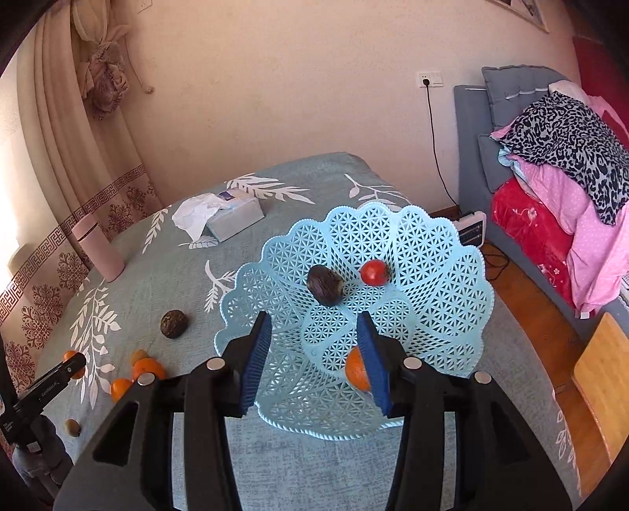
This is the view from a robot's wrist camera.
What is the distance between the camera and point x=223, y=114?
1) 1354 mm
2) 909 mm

2

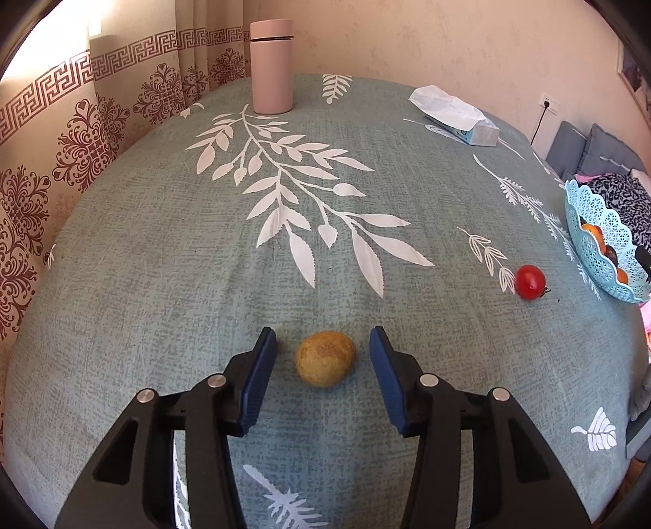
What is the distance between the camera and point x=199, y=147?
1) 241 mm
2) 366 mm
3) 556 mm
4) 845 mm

1

